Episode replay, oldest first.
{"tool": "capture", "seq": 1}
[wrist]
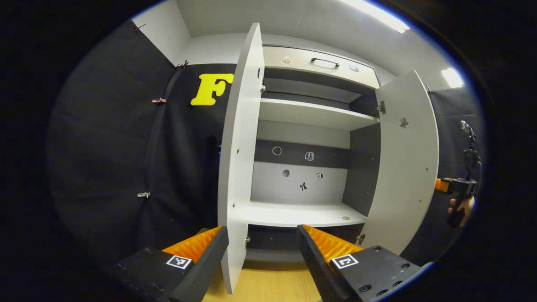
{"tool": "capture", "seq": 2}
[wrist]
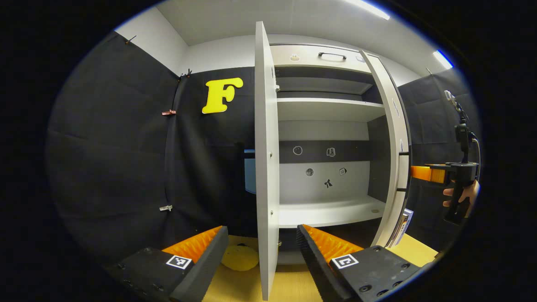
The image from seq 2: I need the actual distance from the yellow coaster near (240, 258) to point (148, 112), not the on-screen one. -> Approximately 1.045 metres
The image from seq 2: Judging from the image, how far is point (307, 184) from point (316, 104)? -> Approximately 0.429 metres
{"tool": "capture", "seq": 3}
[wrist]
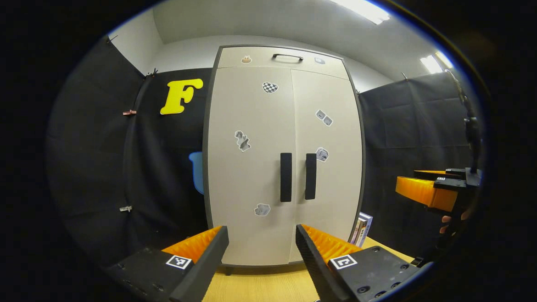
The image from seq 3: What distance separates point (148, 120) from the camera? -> Approximately 0.736 metres
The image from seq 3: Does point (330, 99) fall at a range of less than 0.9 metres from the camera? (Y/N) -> Y
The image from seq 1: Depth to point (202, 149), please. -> Approximately 0.885 metres
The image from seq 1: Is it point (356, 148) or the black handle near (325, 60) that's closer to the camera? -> The black handle near (325, 60)
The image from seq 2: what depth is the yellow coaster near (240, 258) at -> Approximately 0.506 metres
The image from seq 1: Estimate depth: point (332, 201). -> Approximately 0.713 metres
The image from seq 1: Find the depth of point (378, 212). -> Approximately 0.369 metres
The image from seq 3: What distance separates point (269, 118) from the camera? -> Approximately 0.398 metres
